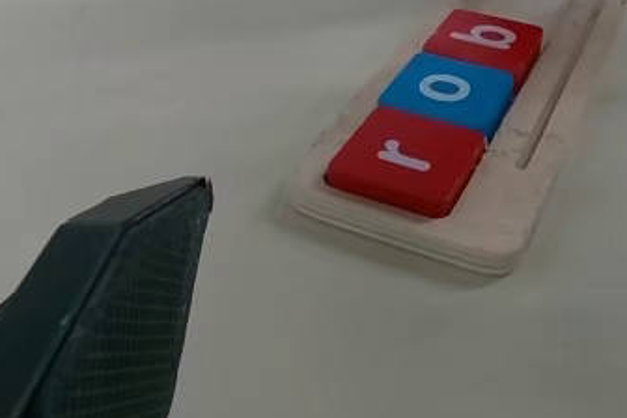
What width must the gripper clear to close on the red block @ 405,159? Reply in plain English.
I'd put it at 3.3 centimetres.

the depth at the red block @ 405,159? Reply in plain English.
Roughly 18.9 centimetres from the viewpoint.

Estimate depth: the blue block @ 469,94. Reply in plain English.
Maybe 21.3 centimetres.

